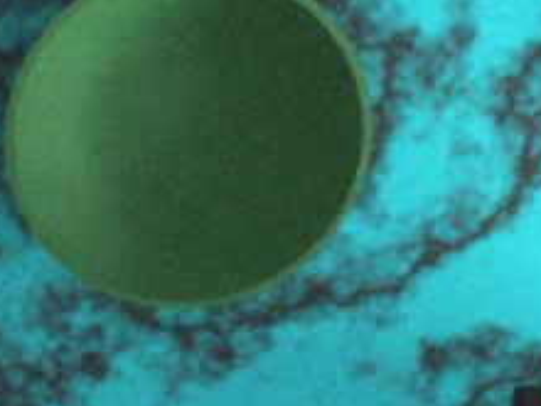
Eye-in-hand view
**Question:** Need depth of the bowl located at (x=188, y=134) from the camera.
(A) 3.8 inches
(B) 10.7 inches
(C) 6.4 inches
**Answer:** (B)

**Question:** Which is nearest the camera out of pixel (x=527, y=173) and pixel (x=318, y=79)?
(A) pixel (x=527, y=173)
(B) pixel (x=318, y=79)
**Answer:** (B)

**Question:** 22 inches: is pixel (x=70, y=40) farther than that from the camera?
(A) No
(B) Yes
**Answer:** (A)

